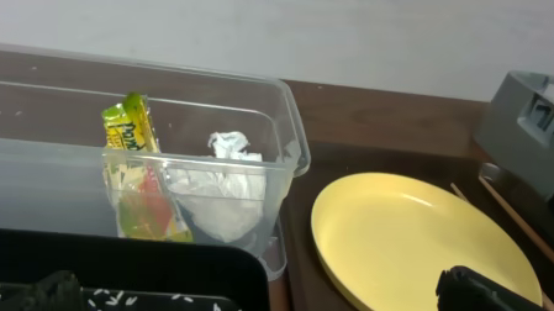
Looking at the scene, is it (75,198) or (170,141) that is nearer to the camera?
(75,198)

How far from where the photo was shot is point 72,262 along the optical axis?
9.91 inches

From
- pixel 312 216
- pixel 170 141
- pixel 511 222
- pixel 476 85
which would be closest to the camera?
pixel 312 216

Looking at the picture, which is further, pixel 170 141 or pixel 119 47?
pixel 119 47

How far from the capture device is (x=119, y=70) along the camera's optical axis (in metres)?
0.334

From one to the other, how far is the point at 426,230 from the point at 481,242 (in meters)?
0.048

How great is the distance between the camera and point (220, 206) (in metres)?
0.277

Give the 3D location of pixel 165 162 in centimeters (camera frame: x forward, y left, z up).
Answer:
(24.3, 6.8, -0.4)

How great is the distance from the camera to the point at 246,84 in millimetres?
349

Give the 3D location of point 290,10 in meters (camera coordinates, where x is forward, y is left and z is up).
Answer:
(0.565, -0.019, 0.206)

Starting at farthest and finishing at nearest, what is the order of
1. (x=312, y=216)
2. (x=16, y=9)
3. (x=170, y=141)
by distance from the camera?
(x=16, y=9) > (x=170, y=141) > (x=312, y=216)

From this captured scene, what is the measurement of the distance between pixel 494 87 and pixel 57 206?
686mm

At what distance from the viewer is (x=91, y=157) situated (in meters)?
0.235

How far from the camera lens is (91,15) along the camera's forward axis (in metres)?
0.526

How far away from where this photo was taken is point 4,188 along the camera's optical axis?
24.5 centimetres

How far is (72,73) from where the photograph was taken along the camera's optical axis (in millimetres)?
331

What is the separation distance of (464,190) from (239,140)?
10.04 inches

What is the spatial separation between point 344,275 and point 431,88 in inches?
18.10

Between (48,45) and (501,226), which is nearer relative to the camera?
(501,226)

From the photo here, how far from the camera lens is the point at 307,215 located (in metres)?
0.365

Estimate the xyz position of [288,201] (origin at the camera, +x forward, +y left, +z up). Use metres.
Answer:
(0.375, -0.010, -0.043)

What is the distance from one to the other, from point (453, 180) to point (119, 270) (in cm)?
36.4

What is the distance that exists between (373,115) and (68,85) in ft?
1.304
